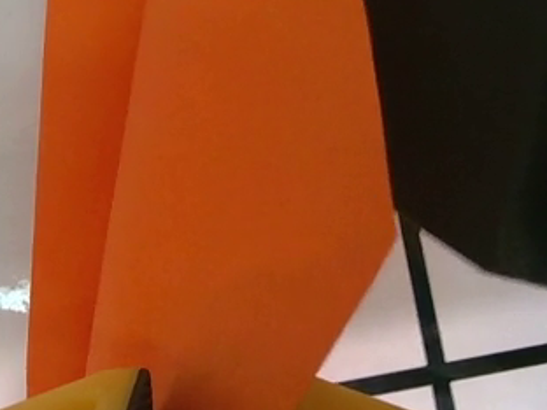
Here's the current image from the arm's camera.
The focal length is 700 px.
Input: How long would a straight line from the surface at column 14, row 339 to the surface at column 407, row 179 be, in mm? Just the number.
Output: 89
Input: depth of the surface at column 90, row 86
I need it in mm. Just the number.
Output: 141
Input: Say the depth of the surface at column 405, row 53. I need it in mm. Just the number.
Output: 96
